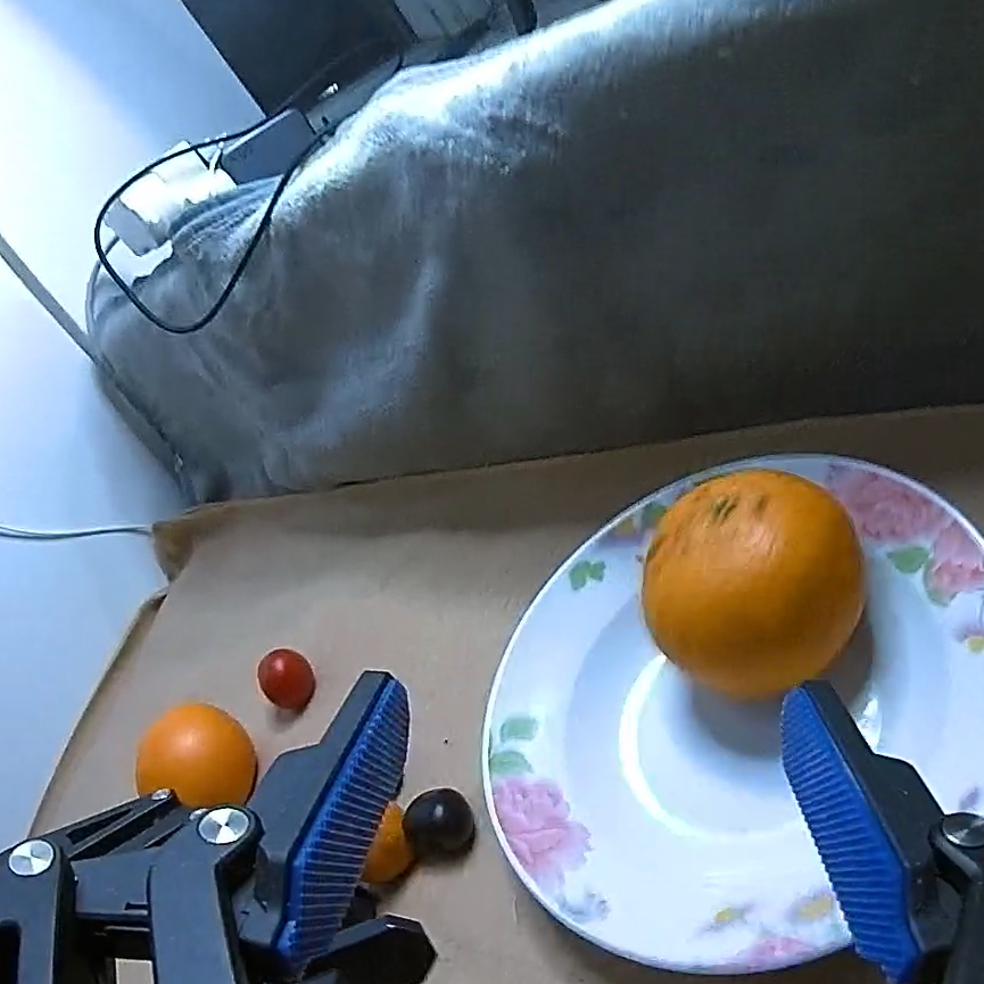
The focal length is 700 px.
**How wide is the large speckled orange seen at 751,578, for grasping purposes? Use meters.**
Probably around 0.068 metres.

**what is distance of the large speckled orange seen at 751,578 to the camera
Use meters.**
Depth: 0.191 metres.

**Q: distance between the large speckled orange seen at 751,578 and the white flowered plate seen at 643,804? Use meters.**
0.086 metres or so.

